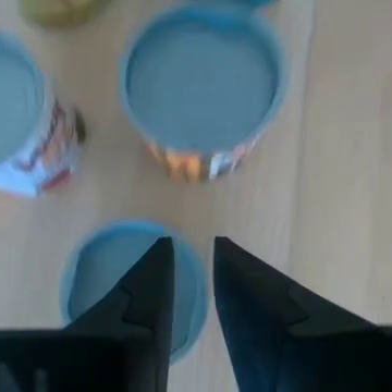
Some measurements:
Question: In gripper-forward terms, how far away is the orange label can at column 204, row 93 from the tips (mm)? No need to be exact.
Answer: 51 mm.

Question: Move the jaws to point at the orange label can at column 204, row 93: how far each way (mm)? No need to be exact.
Answer: Right 6 mm, up 44 mm.

